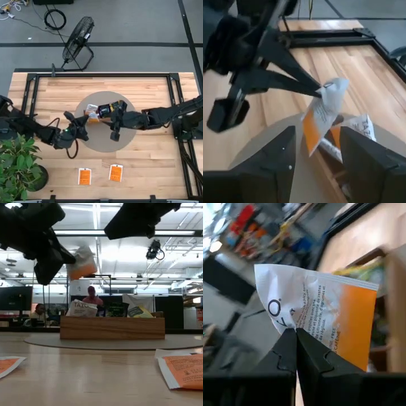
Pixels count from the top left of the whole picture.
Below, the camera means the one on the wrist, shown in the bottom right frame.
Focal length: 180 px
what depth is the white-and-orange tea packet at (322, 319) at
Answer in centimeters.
11.4 cm.
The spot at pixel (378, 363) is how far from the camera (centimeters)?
21.3 cm.
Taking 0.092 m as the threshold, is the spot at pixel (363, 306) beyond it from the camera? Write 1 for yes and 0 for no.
1
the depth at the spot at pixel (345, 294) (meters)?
0.120 m.
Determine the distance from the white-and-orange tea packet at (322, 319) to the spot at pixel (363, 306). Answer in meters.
0.028 m.
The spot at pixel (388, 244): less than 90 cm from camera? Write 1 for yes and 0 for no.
1
